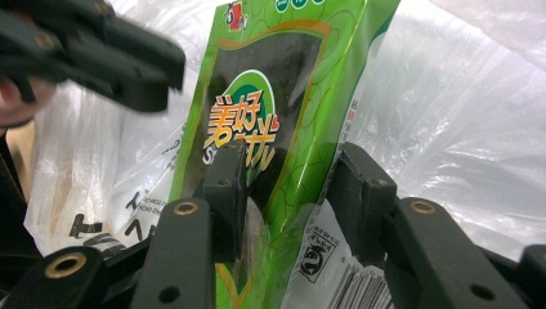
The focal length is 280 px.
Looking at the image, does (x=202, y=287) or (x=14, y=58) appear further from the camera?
(x=14, y=58)

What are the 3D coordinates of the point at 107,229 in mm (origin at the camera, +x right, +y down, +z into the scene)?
(-118, 54, 199)

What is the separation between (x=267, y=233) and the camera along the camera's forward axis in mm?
88

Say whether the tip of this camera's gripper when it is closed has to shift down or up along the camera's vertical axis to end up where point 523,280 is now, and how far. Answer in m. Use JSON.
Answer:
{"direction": "down", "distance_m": 0.019}

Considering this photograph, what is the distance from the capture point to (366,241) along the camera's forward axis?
7.4 centimetres

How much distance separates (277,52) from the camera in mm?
96

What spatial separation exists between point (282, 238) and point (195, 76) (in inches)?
6.47

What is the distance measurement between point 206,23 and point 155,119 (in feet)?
0.30

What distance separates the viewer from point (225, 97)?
0.404 feet

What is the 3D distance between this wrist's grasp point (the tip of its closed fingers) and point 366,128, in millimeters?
49

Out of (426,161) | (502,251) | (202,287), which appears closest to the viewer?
(202,287)

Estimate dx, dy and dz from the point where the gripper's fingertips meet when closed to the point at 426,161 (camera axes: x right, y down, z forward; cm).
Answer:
(5.7, -0.3, 0.6)

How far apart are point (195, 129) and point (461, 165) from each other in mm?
124

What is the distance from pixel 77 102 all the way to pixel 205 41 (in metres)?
0.13

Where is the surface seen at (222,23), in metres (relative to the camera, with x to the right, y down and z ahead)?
(-0.025, -0.065, 0.140)

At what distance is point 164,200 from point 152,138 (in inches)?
2.36

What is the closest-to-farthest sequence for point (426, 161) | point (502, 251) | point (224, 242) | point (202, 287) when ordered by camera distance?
1. point (202, 287)
2. point (224, 242)
3. point (502, 251)
4. point (426, 161)

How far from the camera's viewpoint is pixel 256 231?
92mm

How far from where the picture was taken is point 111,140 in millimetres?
228

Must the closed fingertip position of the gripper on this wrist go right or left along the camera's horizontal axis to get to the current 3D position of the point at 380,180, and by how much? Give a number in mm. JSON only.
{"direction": "right", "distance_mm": 19}

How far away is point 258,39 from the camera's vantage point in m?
0.10

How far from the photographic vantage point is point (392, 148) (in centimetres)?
12.8

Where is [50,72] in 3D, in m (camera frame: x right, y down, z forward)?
(-0.092, -0.034, 0.115)

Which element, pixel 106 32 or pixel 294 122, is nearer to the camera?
pixel 294 122

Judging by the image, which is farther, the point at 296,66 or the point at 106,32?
the point at 106,32

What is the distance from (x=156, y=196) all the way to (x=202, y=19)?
15.5 centimetres

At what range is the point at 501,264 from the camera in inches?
2.38
